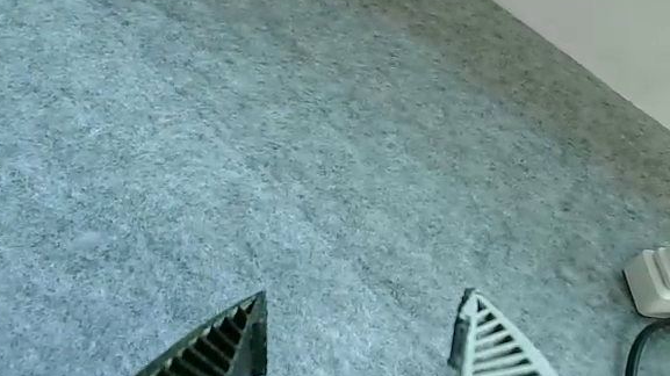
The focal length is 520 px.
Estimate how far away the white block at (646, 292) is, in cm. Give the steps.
Real size ≈ 3.4 cm
Edges: (646, 250), (646, 316)
Size in the image = 316 - 250 = 66 px
Depth = focal length * real size / size in the image = 520 * 3.4 / 66 = 26.8 cm
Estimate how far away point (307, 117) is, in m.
0.297
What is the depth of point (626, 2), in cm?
38.3
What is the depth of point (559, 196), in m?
0.308
